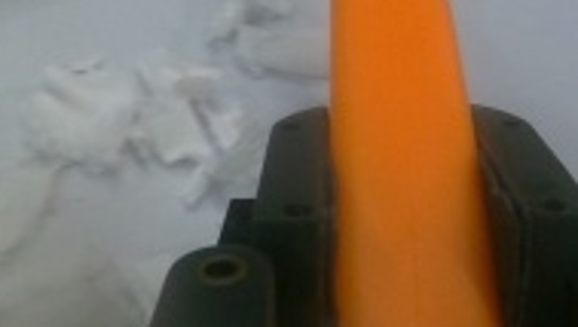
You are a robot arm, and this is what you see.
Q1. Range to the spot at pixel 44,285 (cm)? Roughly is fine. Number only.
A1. 16

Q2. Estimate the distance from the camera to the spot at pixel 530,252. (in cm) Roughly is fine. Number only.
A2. 7

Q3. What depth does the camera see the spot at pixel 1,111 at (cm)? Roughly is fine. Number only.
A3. 19

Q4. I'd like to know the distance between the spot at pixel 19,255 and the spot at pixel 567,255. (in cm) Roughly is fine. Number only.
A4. 13

